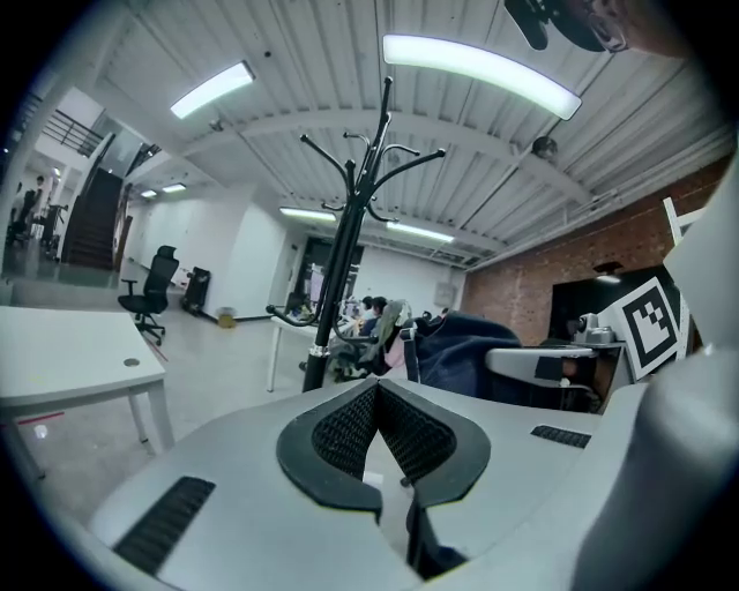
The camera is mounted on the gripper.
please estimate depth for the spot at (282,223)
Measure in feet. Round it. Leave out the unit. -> 12
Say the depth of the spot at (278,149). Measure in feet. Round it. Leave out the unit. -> 6
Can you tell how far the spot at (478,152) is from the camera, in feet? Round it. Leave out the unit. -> 5
